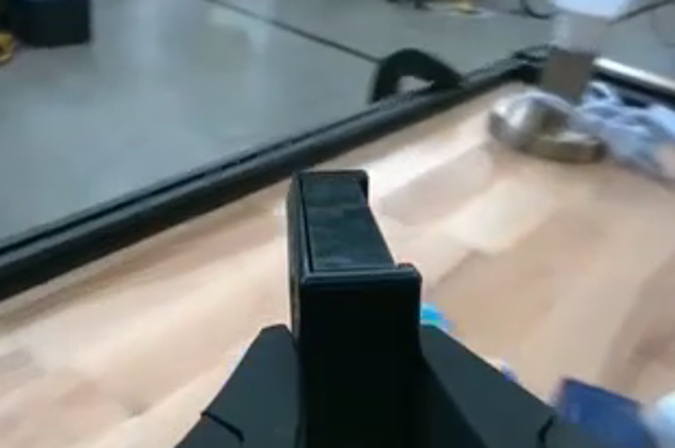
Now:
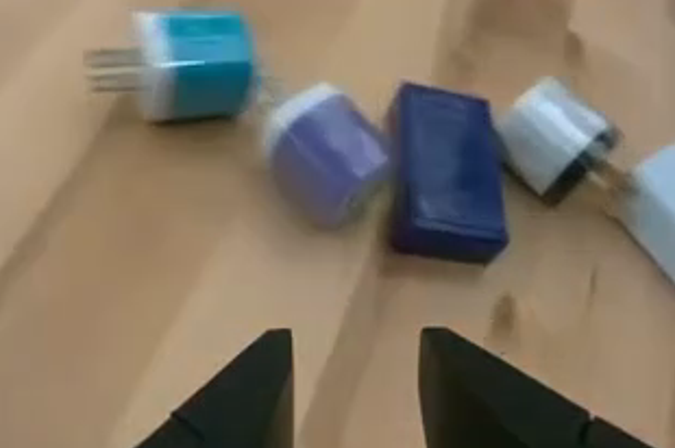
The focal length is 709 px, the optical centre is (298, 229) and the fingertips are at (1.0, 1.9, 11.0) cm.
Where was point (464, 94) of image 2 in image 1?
[621, 396]
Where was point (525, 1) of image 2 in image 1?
out of view
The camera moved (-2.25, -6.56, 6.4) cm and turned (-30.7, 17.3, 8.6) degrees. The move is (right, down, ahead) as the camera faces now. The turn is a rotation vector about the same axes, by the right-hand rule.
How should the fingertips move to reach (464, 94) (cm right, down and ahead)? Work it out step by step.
Match in image 1: (621, 396)
Lens distortion: small
Without the rotation = (621, 396) rotated by (30.7, -17.3, -8.6) degrees = (382, -26)
Parallax in y = -26 - 94 = -120 px
Pixels from centre = -26 - 229 = -255 px
Depth = (focal length * move down - pixels from centre * move ahead) / parallax = (709 * (-6.56) - (-255) * 6.4) / (-120) = (-4651.04 - (-1632)) / (-120) = -3019.04 / (-120) = 25.2 cm
Right of the camera = (x - centre x) * depth / focal length = (464 - 298) * 25.2 / 709 = 5.9 cm
Down from the camera = (y - centre y) * depth / focal length = (94 - 229) * 25.2 / 709 = -4.8 cm
Offset = (right, down, depth) - fingertips = (5.9, -4.8, 25.2) - (1.0, 1.9, 11.0) = (4.9, -6.7, 14.2) cm
Between the fingers? no
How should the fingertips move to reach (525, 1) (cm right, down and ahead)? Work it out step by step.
Match in image 1: out of view, so can't triangulate
Depth by eye ~ 31.8 cm
Right of the camera ~ 10.3 cm
Down from the camera ~ -10.4 cm
Offset = (right, down, depth) - fingertips = (10.3, -10.4, 31.8) - (1.0, 1.9, 11.0) = (9.3, -12.3, 20.8) cm
Between the fingers? no
